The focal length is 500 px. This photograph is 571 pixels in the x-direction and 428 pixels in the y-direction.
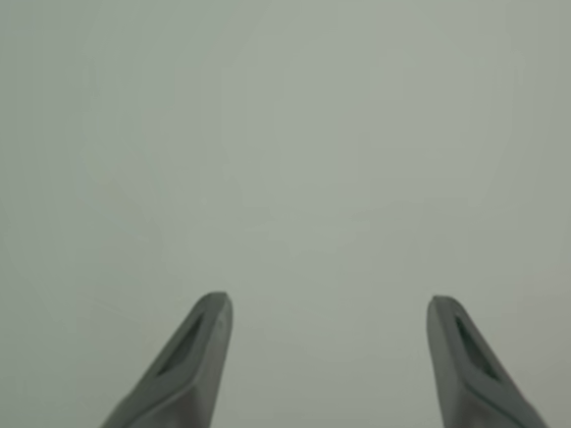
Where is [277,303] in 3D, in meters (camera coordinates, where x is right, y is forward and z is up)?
(-0.011, 0.639, -0.117)

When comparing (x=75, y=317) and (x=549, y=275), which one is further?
(x=75, y=317)

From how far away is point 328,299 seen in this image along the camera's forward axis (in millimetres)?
627

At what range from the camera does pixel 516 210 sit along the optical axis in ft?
1.903

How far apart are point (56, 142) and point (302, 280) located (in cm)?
36.5

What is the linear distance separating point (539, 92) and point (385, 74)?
0.182 meters

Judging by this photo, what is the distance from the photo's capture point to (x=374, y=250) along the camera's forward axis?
614 millimetres

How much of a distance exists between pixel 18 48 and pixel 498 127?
23.90 inches

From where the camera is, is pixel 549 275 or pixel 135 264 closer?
pixel 549 275

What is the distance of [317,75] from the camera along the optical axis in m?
0.619

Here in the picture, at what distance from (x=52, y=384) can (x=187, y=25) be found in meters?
0.515

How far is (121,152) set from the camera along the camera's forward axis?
66.9 centimetres

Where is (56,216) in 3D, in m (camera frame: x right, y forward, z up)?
(-0.303, 0.689, -0.006)

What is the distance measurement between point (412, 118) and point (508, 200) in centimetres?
15.3

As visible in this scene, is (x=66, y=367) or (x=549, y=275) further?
(x=66, y=367)

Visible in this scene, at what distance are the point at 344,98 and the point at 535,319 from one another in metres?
0.363

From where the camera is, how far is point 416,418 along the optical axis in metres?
0.611

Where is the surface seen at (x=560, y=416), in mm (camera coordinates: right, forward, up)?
(353, 576, -259)

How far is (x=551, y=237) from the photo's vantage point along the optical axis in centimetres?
57.3

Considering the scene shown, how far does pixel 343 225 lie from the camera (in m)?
0.620

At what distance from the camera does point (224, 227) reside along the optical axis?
64.8cm
